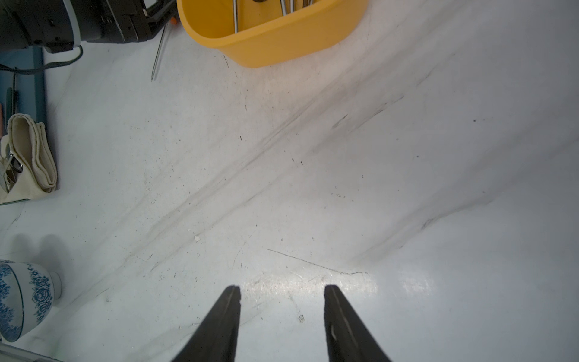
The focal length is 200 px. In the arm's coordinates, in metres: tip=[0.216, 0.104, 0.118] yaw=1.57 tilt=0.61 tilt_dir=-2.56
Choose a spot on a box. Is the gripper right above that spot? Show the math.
Box: at (282, 40)
Where the gripper would land: (323, 242)
Gap right in the image ≈ -0.023 m
Gap up in the image ≈ 0.157 m
Image right, in the arm's axes = (cos(yaw), sin(yaw)) = (cos(1.57), sin(1.57)) = (0.001, 1.000)
Image up, in the arm's axes = (-sin(yaw), cos(yaw)) = (-1.000, 0.001)
Move = gap right * image right + gap up * image up = -0.023 * (0.001, 1.000) + 0.157 * (-1.000, 0.001) = (-0.157, -0.023) m
Goal = tip + move = (0.216, 0.104) + (-0.157, -0.023) = (0.059, 0.081) m
Length of the move = sqrt((-0.157)^2 + (-0.023)^2) = 0.159 m
Lined up (within 0.02 m)? 0.159 >= 0.02, so no
